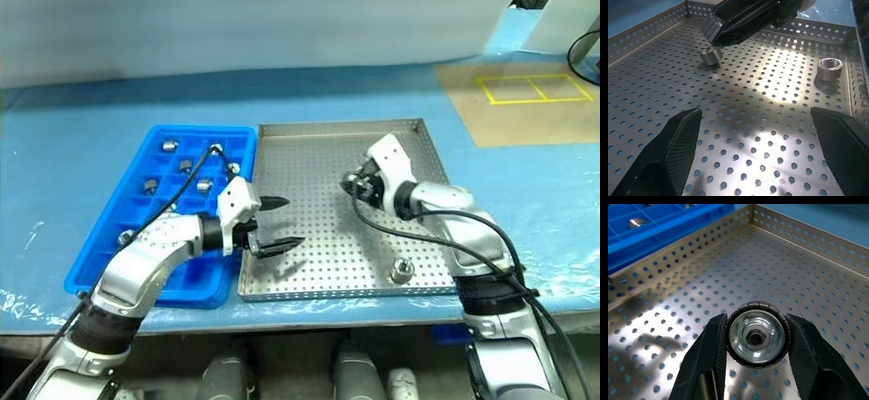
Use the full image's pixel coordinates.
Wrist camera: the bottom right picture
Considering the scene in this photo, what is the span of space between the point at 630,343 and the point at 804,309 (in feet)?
0.706

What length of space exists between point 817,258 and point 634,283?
28.3cm

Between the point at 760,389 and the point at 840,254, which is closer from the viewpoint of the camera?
the point at 760,389

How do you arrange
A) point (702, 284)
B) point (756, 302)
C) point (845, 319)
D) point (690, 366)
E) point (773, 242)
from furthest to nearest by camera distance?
1. point (773, 242)
2. point (702, 284)
3. point (845, 319)
4. point (756, 302)
5. point (690, 366)

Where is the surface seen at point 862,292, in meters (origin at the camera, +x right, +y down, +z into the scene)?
(0.178, -0.013, 0.224)

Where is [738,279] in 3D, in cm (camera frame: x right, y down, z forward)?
(0.3, -3.4, 23.9)

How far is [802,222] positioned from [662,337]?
0.272m

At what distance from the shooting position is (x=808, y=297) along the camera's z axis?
0.218 m

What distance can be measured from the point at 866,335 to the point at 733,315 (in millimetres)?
185

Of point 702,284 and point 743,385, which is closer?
point 743,385

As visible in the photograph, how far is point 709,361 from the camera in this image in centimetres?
6.0

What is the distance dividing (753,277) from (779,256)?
0.227ft

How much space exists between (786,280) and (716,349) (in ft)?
0.649

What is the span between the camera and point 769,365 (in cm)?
8.8

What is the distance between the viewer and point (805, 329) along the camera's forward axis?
0.074m

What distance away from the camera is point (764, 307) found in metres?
0.088

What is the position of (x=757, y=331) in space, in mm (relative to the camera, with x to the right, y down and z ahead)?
(12, 16, 88)

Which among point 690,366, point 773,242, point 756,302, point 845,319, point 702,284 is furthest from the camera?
point 773,242

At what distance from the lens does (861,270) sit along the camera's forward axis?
246mm

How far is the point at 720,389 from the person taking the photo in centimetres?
6.5

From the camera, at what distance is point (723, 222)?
0.280 meters

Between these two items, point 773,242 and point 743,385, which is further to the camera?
point 773,242

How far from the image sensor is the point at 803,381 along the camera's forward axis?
2.72 inches
